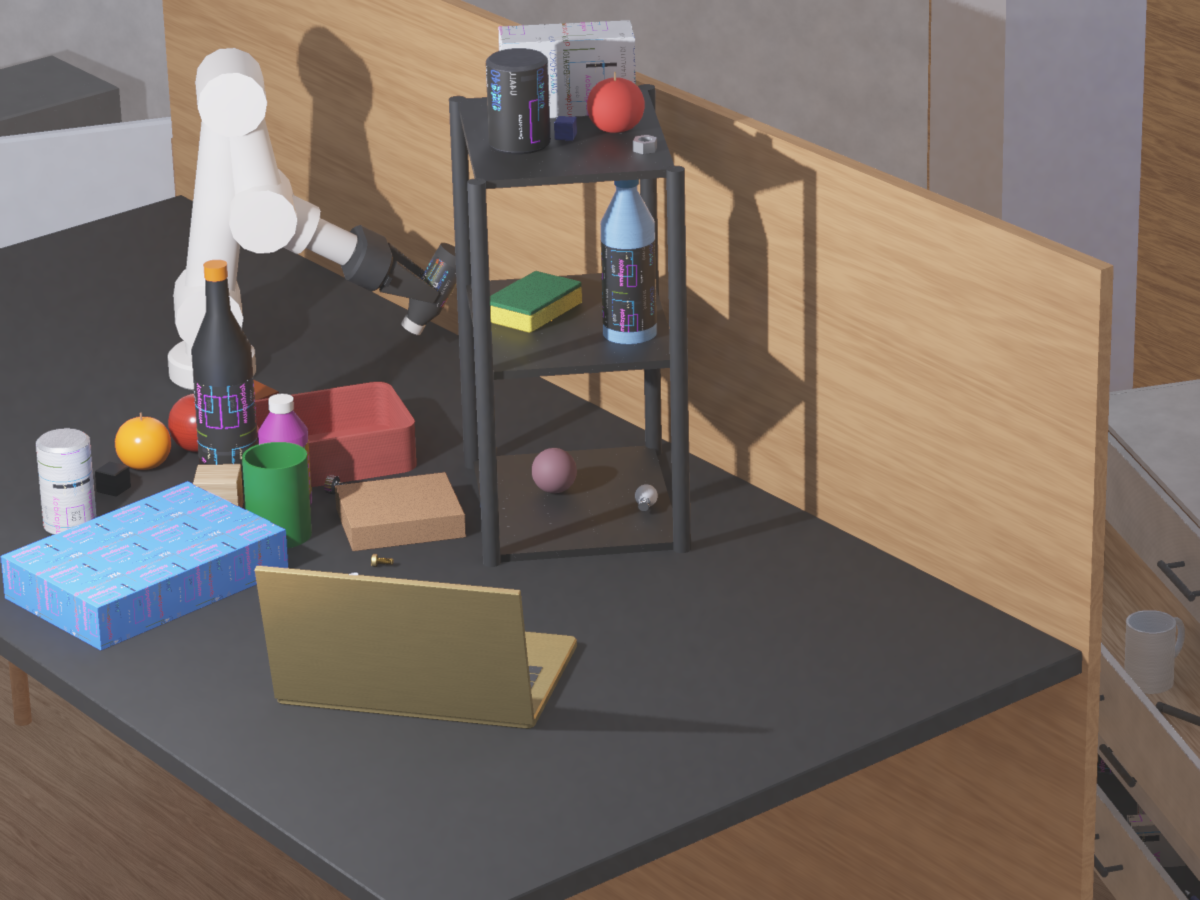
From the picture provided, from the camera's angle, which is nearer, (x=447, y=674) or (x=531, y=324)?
(x=447, y=674)

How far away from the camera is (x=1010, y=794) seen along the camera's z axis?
15.936 feet

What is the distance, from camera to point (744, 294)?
499.3cm

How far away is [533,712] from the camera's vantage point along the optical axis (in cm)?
453.0

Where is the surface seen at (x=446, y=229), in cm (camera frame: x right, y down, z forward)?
(-20.9, -30.1, 548.7)

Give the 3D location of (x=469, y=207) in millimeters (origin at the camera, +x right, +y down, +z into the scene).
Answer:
(-153, -284, 4707)

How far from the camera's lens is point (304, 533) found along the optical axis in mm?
4971

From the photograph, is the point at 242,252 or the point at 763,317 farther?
the point at 242,252

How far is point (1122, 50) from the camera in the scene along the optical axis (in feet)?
19.202

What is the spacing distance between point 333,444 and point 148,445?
0.791 ft

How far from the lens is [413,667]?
4.521 meters

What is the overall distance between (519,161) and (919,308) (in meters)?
0.502

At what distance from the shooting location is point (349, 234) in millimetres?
5367

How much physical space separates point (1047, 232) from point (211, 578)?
1.611 m

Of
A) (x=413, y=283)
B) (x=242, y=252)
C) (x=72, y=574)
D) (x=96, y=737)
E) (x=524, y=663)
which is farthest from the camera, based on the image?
(x=96, y=737)

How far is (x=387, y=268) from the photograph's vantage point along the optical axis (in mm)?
5346

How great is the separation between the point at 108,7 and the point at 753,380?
10.280ft
